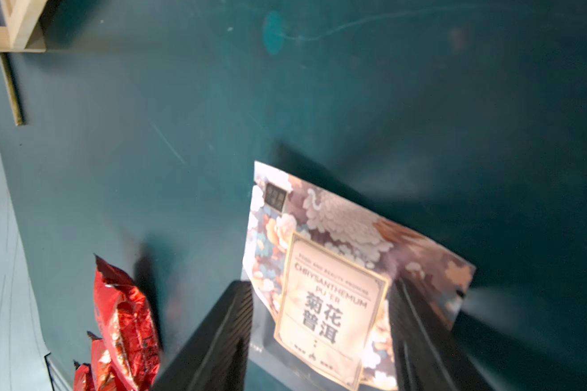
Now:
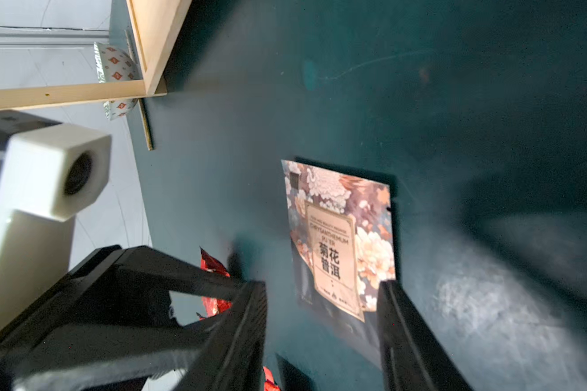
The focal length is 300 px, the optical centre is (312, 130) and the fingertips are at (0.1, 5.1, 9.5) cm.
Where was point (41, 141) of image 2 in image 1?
out of view
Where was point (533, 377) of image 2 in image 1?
out of view
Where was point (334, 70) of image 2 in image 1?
[315, 27]
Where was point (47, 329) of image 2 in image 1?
out of view
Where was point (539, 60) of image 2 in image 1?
out of view
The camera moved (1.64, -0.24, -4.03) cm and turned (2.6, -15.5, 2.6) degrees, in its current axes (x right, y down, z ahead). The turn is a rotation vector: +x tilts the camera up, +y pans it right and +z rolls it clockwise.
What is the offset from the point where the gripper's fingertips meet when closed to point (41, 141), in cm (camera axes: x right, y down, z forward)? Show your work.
Match in image 1: out of view, so can't triangulate
Depth by eye ≈ 11.9 cm
Right of the camera = (x - centre x) * depth / focal length = (41 - 312) * 11.9 / 300 = -10.7 cm
Down from the camera = (y - centre y) * depth / focal length = (141 - 130) * 11.9 / 300 = 0.4 cm
From the fingertips = (right, down, depth) - fingertips = (-10.7, 0.4, 11.9) - (0.1, 5.1, 9.5) = (-10.8, -4.7, 2.4) cm
Is that point where the fingertips would close? no
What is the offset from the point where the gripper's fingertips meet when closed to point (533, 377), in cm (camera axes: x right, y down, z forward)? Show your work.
Match in image 1: out of view, so can't triangulate
Depth by eye ≈ 9.0 cm
Right of the camera ≈ 6.6 cm
Down from the camera ≈ 7.0 cm
From the fingertips = (right, down, depth) - fingertips = (6.6, 7.0, 9.0) - (0.1, 5.1, 9.5) = (6.5, 1.9, -0.5) cm
Is that point where the fingertips would close? no
